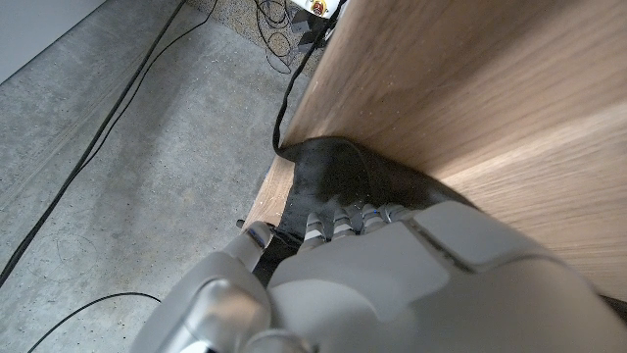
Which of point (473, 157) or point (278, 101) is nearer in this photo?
point (473, 157)

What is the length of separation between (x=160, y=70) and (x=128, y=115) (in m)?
0.218

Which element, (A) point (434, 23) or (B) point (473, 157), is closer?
(A) point (434, 23)

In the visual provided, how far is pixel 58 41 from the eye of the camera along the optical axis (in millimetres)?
786

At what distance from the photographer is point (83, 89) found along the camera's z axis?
30.24 inches

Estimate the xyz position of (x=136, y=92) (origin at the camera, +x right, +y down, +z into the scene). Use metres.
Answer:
(-0.650, -0.311, 0.823)

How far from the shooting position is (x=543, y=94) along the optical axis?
3.55 inches

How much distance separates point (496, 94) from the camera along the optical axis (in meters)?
0.096

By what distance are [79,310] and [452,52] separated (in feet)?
3.085

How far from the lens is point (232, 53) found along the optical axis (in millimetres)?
1018

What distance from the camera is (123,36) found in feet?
2.855

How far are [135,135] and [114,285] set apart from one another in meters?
0.456

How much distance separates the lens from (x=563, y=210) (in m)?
0.140

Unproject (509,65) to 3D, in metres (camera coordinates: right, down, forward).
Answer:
(0.078, -0.042, 0.085)

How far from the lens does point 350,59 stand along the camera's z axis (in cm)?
10.3

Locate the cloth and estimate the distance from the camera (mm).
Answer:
(343, 176), 147 mm

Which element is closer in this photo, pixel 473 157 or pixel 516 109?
pixel 516 109

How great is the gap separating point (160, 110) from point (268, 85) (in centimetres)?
46.1
